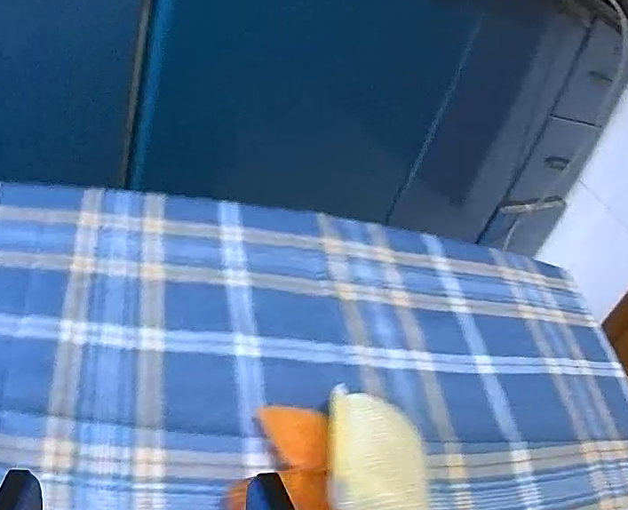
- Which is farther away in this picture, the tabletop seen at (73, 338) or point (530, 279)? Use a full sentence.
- Between point (530, 279) and the tabletop seen at (73, 338), the one that lies farther from the camera is point (530, 279).
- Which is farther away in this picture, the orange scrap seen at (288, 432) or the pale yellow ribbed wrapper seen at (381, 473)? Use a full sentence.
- Between the pale yellow ribbed wrapper seen at (381, 473) and the orange scrap seen at (288, 432), the one that lies farther from the camera is the orange scrap.
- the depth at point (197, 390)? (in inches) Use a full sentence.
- From where the picture was taken, point (197, 390) is about 9.4 in away.
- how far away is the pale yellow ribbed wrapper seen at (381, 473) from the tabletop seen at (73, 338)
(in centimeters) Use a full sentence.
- The tabletop seen at (73, 338) and the pale yellow ribbed wrapper seen at (381, 473) are 15.3 cm apart.
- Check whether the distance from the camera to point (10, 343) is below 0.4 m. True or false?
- true
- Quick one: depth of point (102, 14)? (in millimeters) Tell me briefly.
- The depth of point (102, 14) is 405 mm.
